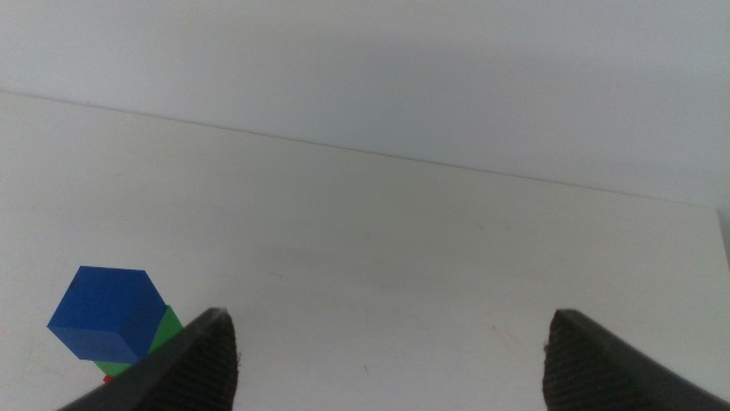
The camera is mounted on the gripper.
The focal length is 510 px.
Is the blue cube at (107, 315) left or right of the gripper, and by how much?
left by 7.5 inches
How far must I push the gripper forward so the fingertips line up with the blue cube at (107, 315)?
8.6 inches
